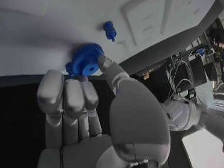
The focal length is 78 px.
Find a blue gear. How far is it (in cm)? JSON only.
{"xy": [84, 61], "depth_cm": 11.8}
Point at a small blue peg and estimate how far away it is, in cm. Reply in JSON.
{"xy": [108, 27], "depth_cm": 8.3}
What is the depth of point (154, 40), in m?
0.153
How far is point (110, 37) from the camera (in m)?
0.087
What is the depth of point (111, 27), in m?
0.083
